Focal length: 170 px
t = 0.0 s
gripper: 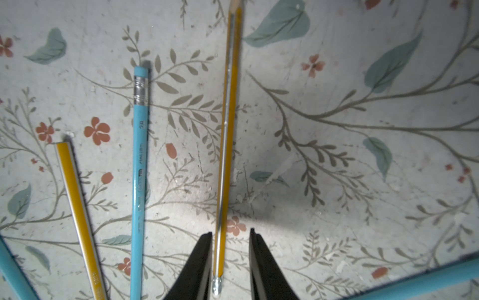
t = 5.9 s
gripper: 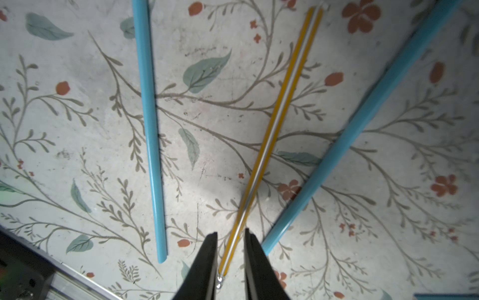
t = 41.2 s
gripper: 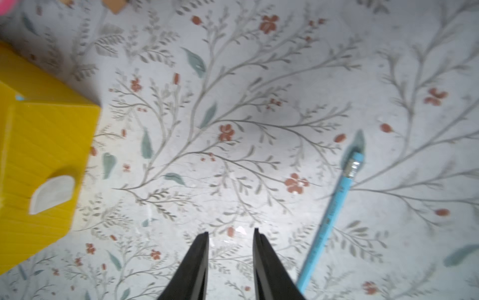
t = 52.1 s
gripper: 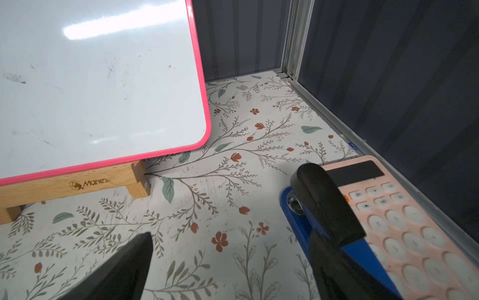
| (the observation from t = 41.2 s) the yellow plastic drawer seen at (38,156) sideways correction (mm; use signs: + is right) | -180 |
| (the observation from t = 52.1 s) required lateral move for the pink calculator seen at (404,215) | right |
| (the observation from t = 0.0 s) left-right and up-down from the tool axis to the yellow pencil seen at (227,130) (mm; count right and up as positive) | (-4, 52) |
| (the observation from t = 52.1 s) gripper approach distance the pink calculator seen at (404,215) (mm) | 57 |
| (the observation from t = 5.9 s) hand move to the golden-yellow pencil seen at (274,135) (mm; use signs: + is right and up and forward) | (25, 48, 33) |
